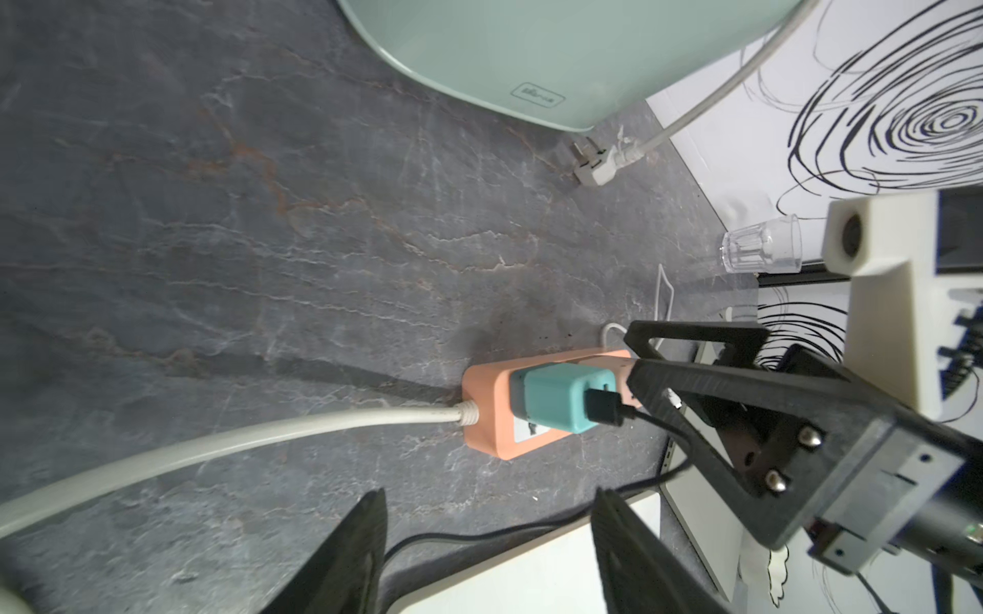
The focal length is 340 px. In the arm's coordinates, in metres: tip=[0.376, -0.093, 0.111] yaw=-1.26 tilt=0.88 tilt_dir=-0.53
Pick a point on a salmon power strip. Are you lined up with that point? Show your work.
Salmon power strip: pixel (484, 419)
Where the gripper would land if lowered straight down: (351, 429)
Gap right in the image ≈ 0.070 m
Gap up in the image ≈ -0.002 m
Image right, in the arm's axes = (cos(yaw), sin(yaw)) = (cos(-1.26), sin(-1.26)) = (0.306, -0.952)
Image up, in the arm's axes = (-sin(yaw), cos(yaw)) = (0.952, 0.306)
Move = gap right × image right + gap up × image up = 0.070 × (0.306, -0.952) + (-0.002) × (0.952, 0.306) = (0.020, -0.067) m
New position = tip + move = (0.376, -0.093) + (0.020, -0.067) = (0.396, -0.160) m
Distance to move = √(0.020² + (-0.067)²) = 0.070 m
Lined up (within 0.02 m)? 0.070 ≥ 0.02, so no
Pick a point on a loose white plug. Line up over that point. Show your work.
Loose white plug: pixel (600, 165)
Where the gripper would land if lowered straight down: (351, 429)
Gap right in the image ≈ 0.177 m
Gap up in the image ≈ 0.169 m
Image right, in the arm's axes = (cos(yaw), sin(yaw)) = (cos(-1.26), sin(-1.26)) = (0.306, -0.952)
Image up, in the arm's axes = (-sin(yaw), cos(yaw)) = (0.952, 0.306)
Move = gap right × image right + gap up × image up = 0.177 × (0.306, -0.952) + 0.169 × (0.952, 0.306) = (0.215, -0.117) m
New position = tip + move = (0.376, -0.093) + (0.215, -0.117) = (0.591, -0.210) m
Distance to move = √(0.215² + (-0.117)²) = 0.245 m
Already lined up (within 0.02 m)? 0.245 ≥ 0.02, so no
